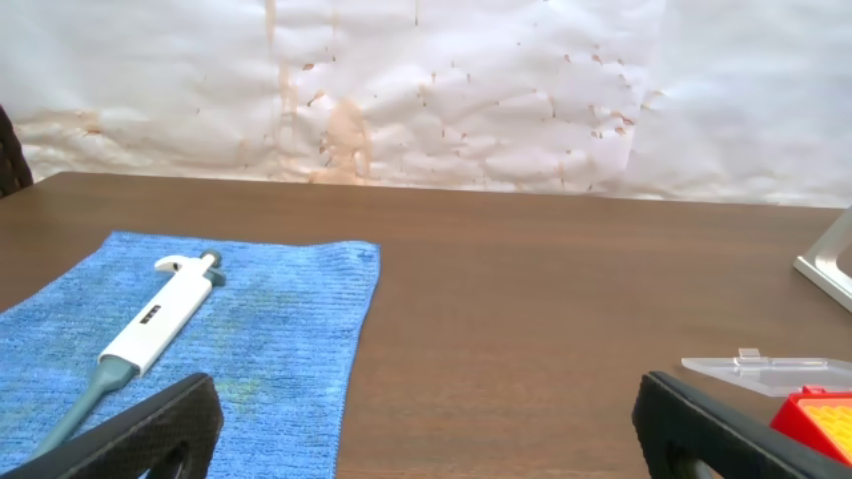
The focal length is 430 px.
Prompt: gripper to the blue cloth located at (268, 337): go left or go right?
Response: left

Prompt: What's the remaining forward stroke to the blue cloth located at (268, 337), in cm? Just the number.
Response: 19.9

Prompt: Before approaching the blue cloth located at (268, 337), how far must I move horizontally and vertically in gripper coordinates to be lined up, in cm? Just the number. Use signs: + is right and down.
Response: (-13.4, 15.2)

